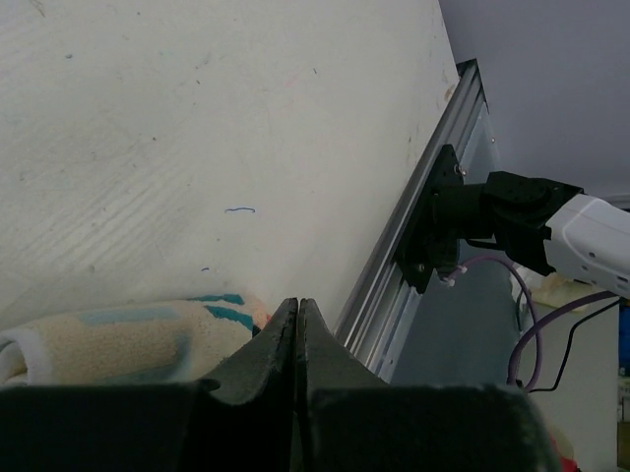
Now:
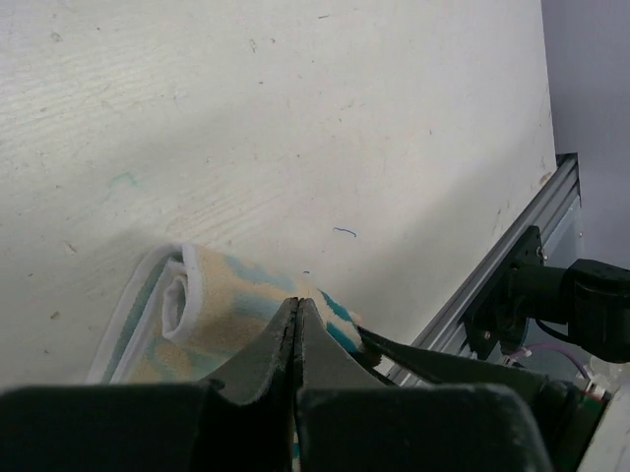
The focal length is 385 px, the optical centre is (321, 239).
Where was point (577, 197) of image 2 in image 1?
[483, 103]
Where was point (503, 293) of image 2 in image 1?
[429, 221]
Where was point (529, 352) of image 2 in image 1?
[464, 269]
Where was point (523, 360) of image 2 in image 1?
[460, 277]
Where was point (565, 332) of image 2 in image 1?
[493, 241]
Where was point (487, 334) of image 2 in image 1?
[421, 266]
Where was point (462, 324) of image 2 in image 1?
[395, 263]
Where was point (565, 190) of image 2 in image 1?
[471, 99]
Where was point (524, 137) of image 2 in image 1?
[420, 53]
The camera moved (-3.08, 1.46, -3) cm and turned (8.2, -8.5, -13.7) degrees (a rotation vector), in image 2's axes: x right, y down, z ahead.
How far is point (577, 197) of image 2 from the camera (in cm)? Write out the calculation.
Match in image 1: (483, 103)
Lens distortion: small
With the camera's turn undone = (483, 103) rotated by (-8.2, 8.5, 13.7) degrees = (571, 204)
Shift in y = 204 − 197 = 7 px, too small to triangulate
Depth by eye ≈ 63.1 cm
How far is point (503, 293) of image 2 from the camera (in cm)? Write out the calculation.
Match in image 1: (429, 221)
Lens distortion: small
With the camera's turn undone = (429, 221) rotated by (-8.2, 8.5, 13.7) degrees = (489, 311)
Shift in y = 311 − 293 = 18 px
Pixels from centre = 311 − 239 = 72 px
Depth = (focal length × move down − pixels from centre × move ahead) ÷ shift = (385 × 1.46 − 72 × (-3)) ÷ 18 = (562.1 − (-216)) ÷ 18 = 778.1 ÷ 18 = 43.2 cm
